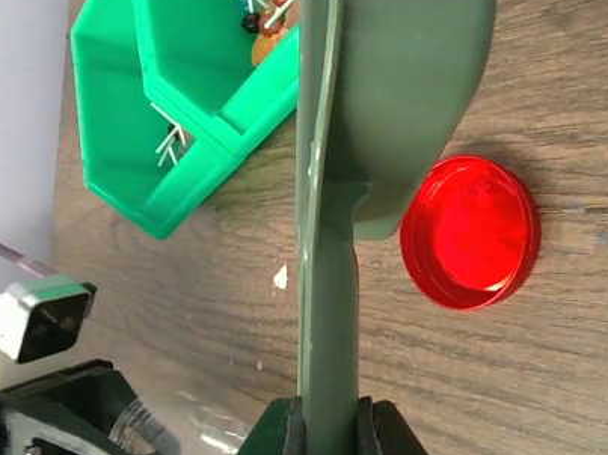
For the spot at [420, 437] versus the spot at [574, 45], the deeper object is the spot at [420, 437].
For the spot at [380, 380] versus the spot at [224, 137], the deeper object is the spot at [224, 137].
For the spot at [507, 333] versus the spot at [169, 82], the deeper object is the spot at [169, 82].
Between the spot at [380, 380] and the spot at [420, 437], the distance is 1.3 inches.
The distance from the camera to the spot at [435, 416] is 10.4 inches.
